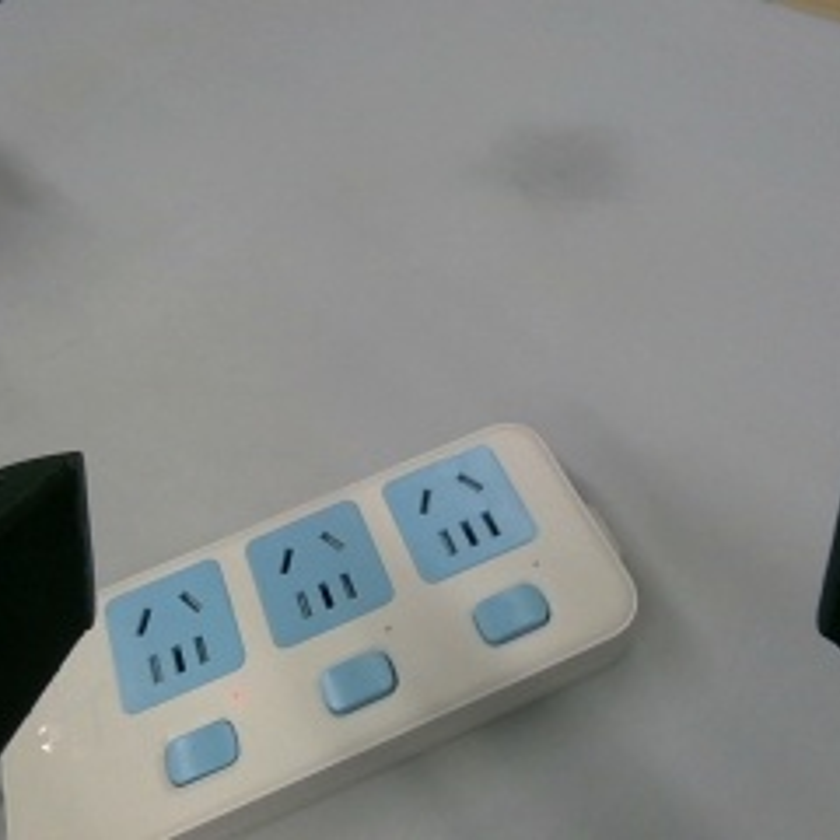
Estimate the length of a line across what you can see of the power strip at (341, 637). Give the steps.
True span ≈ 16.5 cm
Opposite edges: (8, 780), (600, 527)
Apparent span = sqrt((600 - 8)^2 + (780 - 527)^2) = 644 px
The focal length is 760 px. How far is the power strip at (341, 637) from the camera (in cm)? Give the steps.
Depth = focal length * true span / apparent span = 760 * 16.5 / 644 = 19.5 cm
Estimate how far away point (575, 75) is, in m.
0.37
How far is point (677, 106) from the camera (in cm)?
34.0
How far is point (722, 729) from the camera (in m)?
0.20
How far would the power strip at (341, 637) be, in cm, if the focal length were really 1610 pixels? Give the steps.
Depth = focal length * true span / apparent span = 1610 * 16.5 / 644 = 41.2 cm
